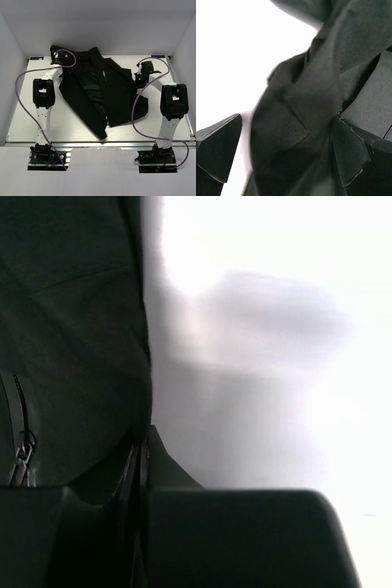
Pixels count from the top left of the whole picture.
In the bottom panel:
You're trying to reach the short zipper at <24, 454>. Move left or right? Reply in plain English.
In the photo, the short zipper at <24, 454> is found to the left of the gripper.
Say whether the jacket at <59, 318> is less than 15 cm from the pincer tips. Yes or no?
Yes
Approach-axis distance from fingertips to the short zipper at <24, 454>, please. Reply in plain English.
Moving straight along its axis, the tool tip reaches the level of the short zipper at <24, 454> after 1.3 cm.
